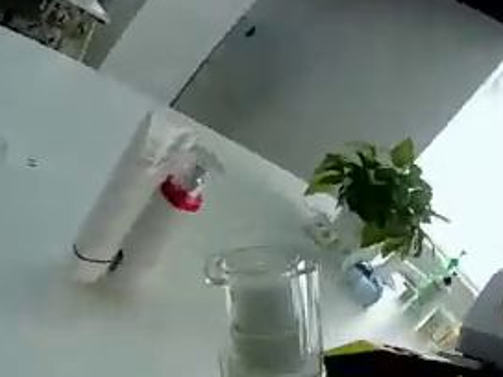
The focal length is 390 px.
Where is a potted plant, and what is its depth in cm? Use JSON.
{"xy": [376, 182], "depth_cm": 101.1}
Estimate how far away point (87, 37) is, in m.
2.193
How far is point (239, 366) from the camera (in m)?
0.099
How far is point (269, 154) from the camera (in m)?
2.983
